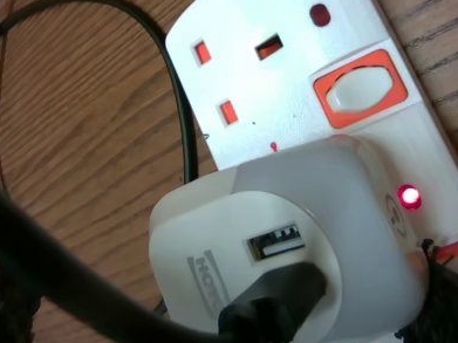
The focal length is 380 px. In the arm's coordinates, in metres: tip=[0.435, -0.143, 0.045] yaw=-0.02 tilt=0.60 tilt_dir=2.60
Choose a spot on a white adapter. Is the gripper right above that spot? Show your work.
White adapter: at (277, 234)
Spot straight below the gripper: (224, 277)
Offset right in the image: about 0.015 m
Offset up in the image: about 0.015 m
Image right, in the arm's axes = (cos(yaw), sin(yaw)) = (cos(-0.02), sin(-0.02)) = (1.000, -0.020)
Image up, in the arm's axes = (-sin(yaw), cos(yaw)) = (0.020, 1.000)
Move = offset right * image right + offset up * image up = 0.015 * (1.000, -0.020) + 0.015 * (0.020, 1.000) = (0.015, 0.015) m
New position = tip + move = (0.435, -0.143) + (0.015, 0.015) = (0.450, -0.128) m
Distance to move = sqrt(0.015^2 + 0.015^2) = 0.021 m
Lined up (within 0.02 m)? 0.021 >= 0.02, so no
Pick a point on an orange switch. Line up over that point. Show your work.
Orange switch: at (357, 93)
Spot straight below the gripper: (224, 277)
Offset right in the image: about 0.023 m
Offset up in the image: about 0.045 m
Image right, in the arm's axes = (cos(yaw), sin(yaw)) = (cos(-0.02), sin(-0.02)) = (1.000, -0.020)
Image up, in the arm's axes = (-sin(yaw), cos(yaw)) = (0.020, 1.000)
Move = offset right * image right + offset up * image up = 0.023 * (1.000, -0.020) + 0.045 * (0.020, 1.000) = (0.024, 0.045) m
New position = tip + move = (0.435, -0.143) + (0.024, 0.045) = (0.459, -0.098) m
Distance to move = sqrt(0.024^2 + 0.045^2) = 0.051 m
Lined up before moving (within 0.02 m)? 0.051 >= 0.02, so no
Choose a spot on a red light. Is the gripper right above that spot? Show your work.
Red light: at (410, 197)
Spot straight below the gripper: (224, 277)
Offset right in the image: about 0.039 m
Offset up in the image: about 0.019 m
Image right, in the arm's axes = (cos(yaw), sin(yaw)) = (cos(-0.02), sin(-0.02)) = (1.000, -0.020)
Image up, in the arm's axes = (-sin(yaw), cos(yaw)) = (0.020, 1.000)
Move = offset right * image right + offset up * image up = 0.039 * (1.000, -0.020) + 0.019 * (0.020, 1.000) = (0.039, 0.018) m
New position = tip + move = (0.435, -0.143) + (0.039, 0.018) = (0.474, -0.125) m
Distance to move = sqrt(0.039^2 + 0.018^2) = 0.043 m
Lined up (within 0.02 m)? 0.043 >= 0.02, so no
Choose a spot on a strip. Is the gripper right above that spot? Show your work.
Strip: at (323, 57)
Spot straight below the gripper: (224, 277)
Offset right in the image: about 0.014 m
Offset up in the image: about 0.054 m
Image right, in the arm's axes = (cos(yaw), sin(yaw)) = (cos(-0.02), sin(-0.02)) = (1.000, -0.020)
Image up, in the arm's axes = (-sin(yaw), cos(yaw)) = (0.020, 1.000)
Move = offset right * image right + offset up * image up = 0.014 * (1.000, -0.020) + 0.054 * (0.020, 1.000) = (0.015, 0.054) m
New position = tip + move = (0.435, -0.143) + (0.015, 0.054) = (0.450, -0.089) m
Distance to move = sqrt(0.015^2 + 0.054^2) = 0.056 m
Lined up (within 0.02 m)? 0.056 >= 0.02, so no
